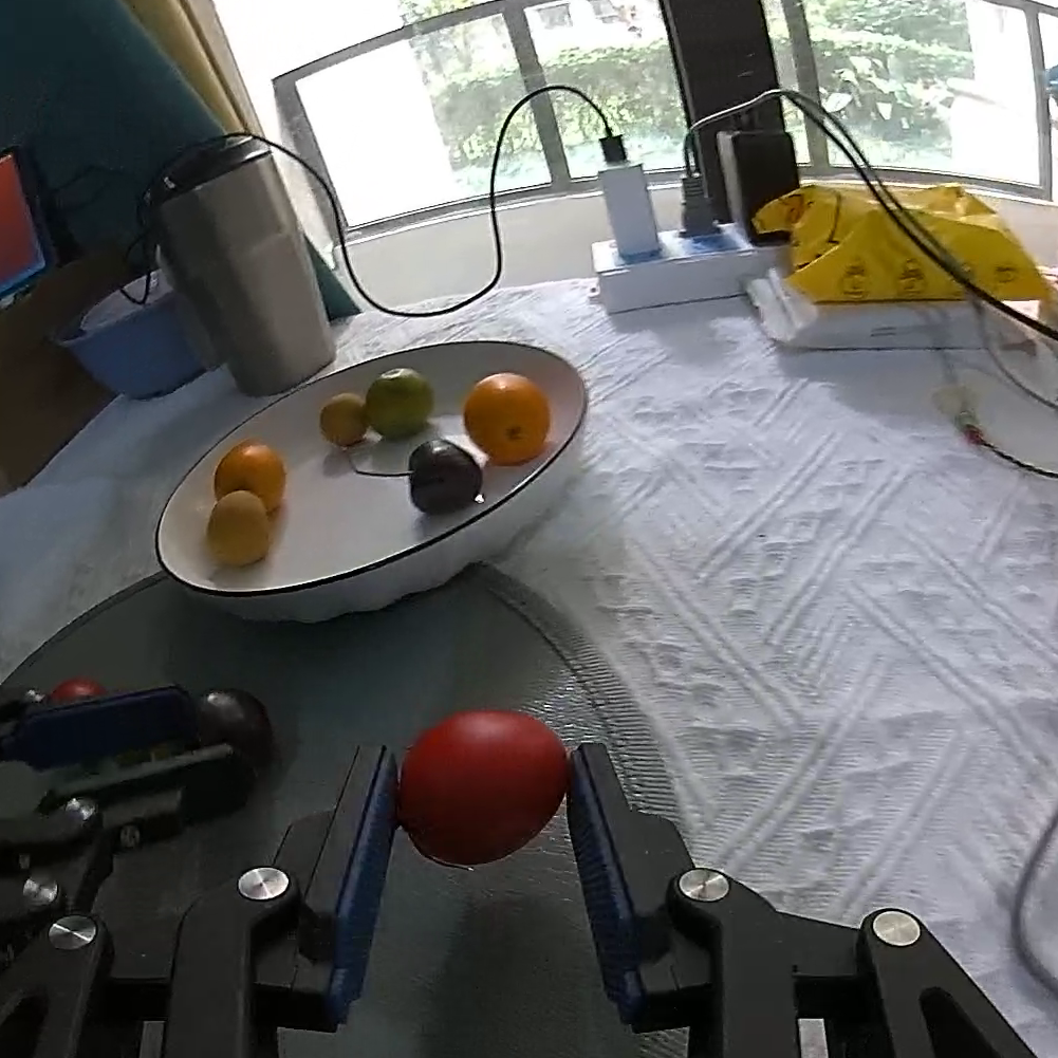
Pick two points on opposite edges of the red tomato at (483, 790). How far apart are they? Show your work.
Real size ≈ 3.0 cm
Edge pixels: (483, 710), (483, 865)
Apparent size = 865 − 710 = 155 px
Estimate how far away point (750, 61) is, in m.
0.296
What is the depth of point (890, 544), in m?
0.173
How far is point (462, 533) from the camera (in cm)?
18.2
